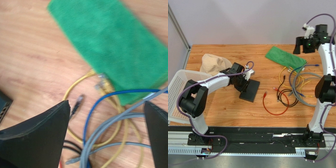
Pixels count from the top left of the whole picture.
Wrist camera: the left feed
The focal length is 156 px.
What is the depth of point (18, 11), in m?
0.396
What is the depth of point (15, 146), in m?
0.063
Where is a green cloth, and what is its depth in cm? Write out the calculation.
Position in the image: (114, 43)
Edges: (88, 63), (135, 16)
Size in the image = √((135 − 88)² + (63 − 16)²) = 66 px
Actual size ≈ 14.4 cm
Distance from the camera = focal length × actual size ÷ size in the image = 156 × 14.4 ÷ 66 = 34.0 cm
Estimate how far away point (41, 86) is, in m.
0.397
